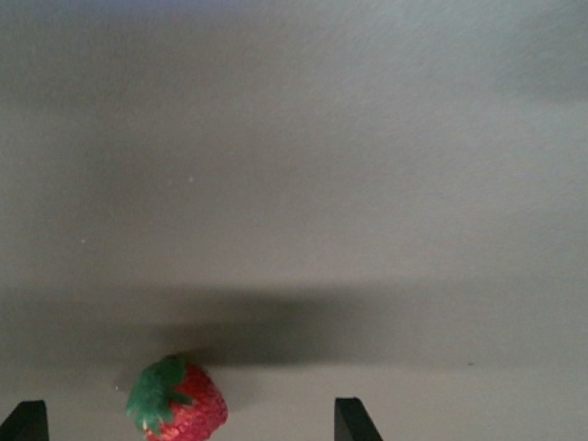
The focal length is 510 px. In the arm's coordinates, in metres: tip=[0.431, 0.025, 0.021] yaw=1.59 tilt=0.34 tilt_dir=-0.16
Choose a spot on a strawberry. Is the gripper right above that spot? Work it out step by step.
Strawberry: pixel (176, 407)
Where the gripper would land: (200, 349)
Gap right in the image ~ -0.007 m
Gap up in the image ~ -0.012 m
Image right, in the arm's axes = (cos(yaw), sin(yaw)) = (cos(1.59), sin(1.59)) = (-0.019, 1.000)
Image up, in the arm's axes = (-sin(yaw), cos(yaw)) = (-1.000, -0.019)
Move = gap right * image right + gap up * image up = -0.007 * (-0.019, 1.000) + (-0.012) * (-1.000, -0.019) = (0.012, -0.007) m
Goal = tip + move = (0.431, 0.025) + (0.012, -0.007) = (0.443, 0.018) m
Length of the move = sqrt(0.012**2 + (-0.007)**2) = 0.014 m
Lined up (within 0.02 m)? 0.014 < 0.02, so yes
